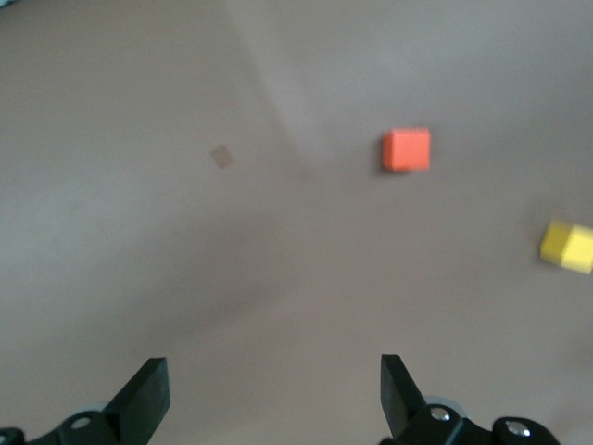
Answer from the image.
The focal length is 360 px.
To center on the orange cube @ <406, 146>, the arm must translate right.
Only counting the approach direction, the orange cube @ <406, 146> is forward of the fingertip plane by 13.1 in.
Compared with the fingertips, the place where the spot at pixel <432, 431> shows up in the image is lower.
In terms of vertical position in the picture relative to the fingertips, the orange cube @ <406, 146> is further up.
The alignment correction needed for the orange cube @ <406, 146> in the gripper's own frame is 6.0 in right and 5.6 in up.
